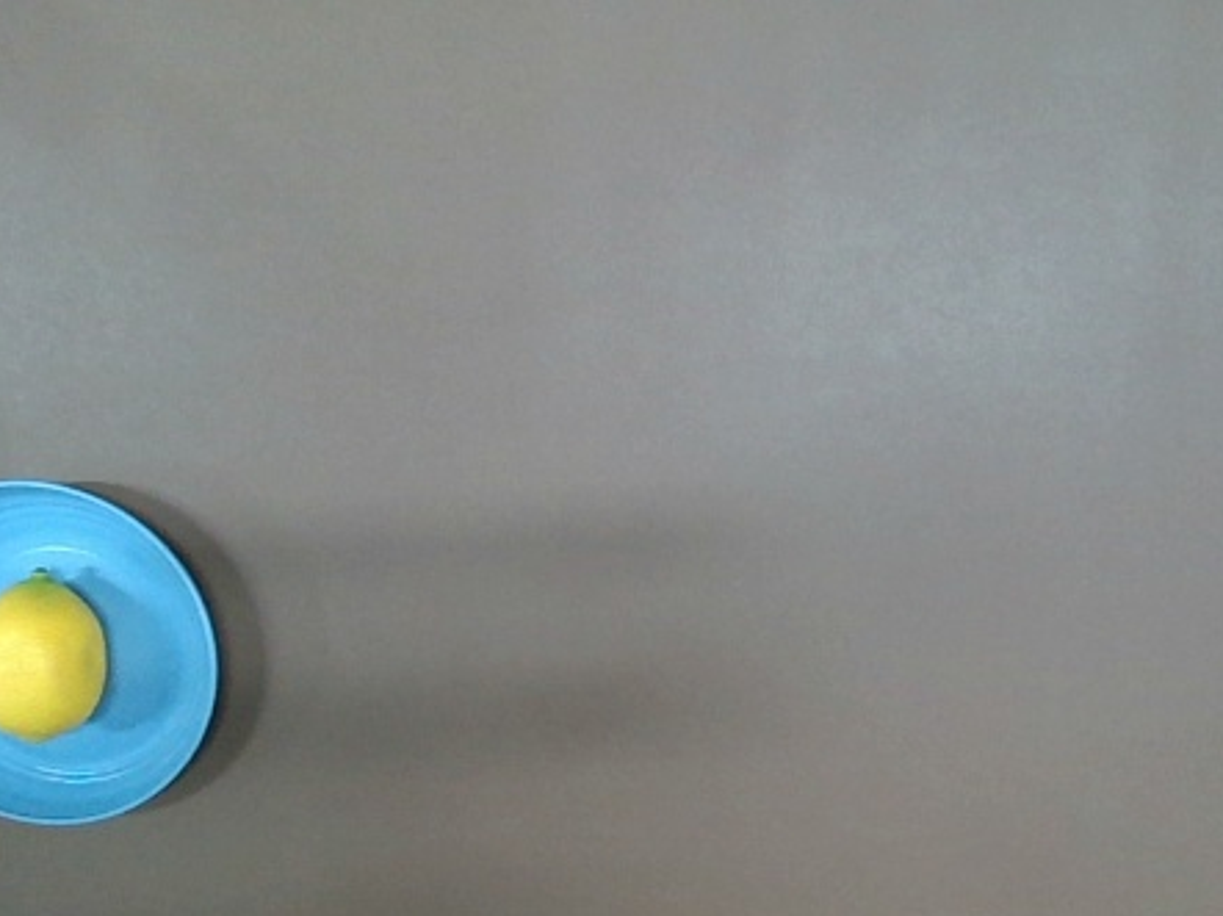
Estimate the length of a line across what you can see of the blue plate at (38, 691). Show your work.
Real size ≈ 19.7 cm
Edges: (38, 482), (38, 823)
Size in pixels = 823 - 482 = 341 px
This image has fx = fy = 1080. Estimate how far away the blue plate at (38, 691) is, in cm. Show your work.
Distance = focal length × real size / size in pixels = 1080 × 19.7 / 341 = 62.4 cm
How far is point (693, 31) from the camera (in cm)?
56.0
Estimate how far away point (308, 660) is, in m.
0.620
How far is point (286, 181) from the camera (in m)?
0.573
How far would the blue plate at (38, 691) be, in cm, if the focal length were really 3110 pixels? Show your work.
Distance = focal length × real size / size in pixels = 3110 × 19.7 / 341 = 179.7 cm
